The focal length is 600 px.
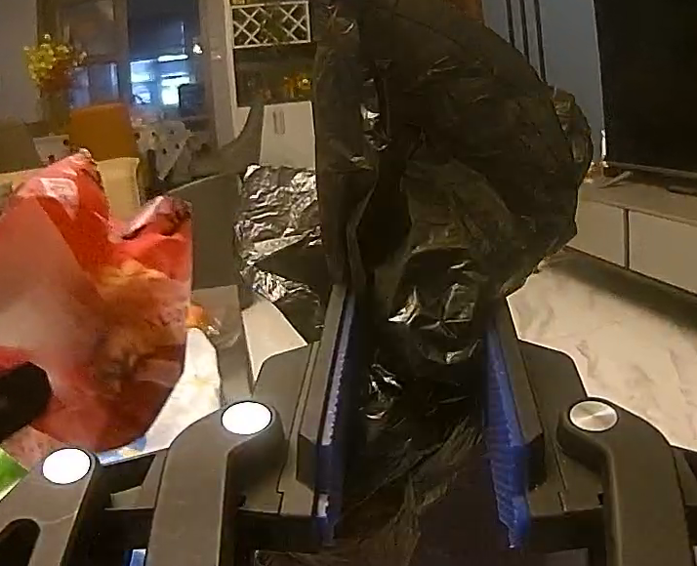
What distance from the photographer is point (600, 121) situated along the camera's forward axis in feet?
7.526

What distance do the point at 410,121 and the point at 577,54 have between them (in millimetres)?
2615

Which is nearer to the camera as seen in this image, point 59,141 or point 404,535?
point 404,535

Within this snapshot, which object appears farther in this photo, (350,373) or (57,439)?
(57,439)

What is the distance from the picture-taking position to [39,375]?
180 millimetres

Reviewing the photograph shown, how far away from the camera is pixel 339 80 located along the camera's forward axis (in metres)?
0.104

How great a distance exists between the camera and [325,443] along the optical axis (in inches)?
3.11

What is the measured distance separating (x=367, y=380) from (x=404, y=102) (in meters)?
0.050

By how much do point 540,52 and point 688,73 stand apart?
4.024 ft

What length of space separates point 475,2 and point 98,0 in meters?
3.201

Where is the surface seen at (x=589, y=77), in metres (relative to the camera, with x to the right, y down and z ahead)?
(1.022, -0.852, 2.312)

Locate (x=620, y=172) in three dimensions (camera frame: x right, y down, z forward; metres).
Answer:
(1.001, -0.385, 2.043)

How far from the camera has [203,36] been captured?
4.630 metres

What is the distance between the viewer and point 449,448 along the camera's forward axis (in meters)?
0.110

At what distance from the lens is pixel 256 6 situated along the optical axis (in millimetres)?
4593

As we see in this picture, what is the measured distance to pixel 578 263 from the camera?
2332 mm

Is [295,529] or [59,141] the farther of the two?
[59,141]
